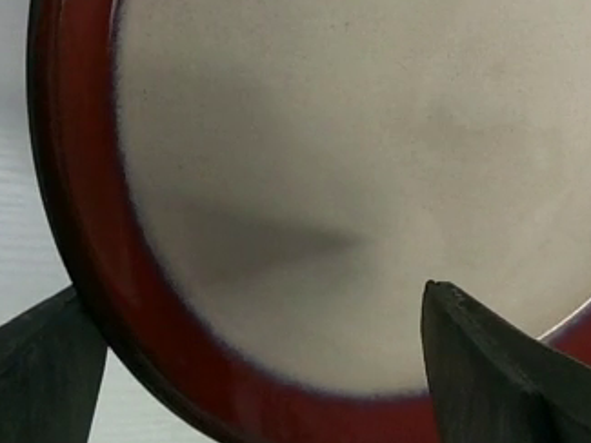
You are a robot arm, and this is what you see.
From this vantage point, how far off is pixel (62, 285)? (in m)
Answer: I'd estimate 0.223 m.
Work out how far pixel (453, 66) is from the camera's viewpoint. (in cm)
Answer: Pixel (453, 66) sits about 17.3 cm away.
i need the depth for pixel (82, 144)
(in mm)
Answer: Roughly 127 mm from the viewpoint.
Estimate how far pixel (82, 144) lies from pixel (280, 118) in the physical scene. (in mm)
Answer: Somewhere around 47 mm.
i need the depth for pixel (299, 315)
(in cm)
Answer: The depth is 17.0 cm.
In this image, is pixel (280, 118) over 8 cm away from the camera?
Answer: yes
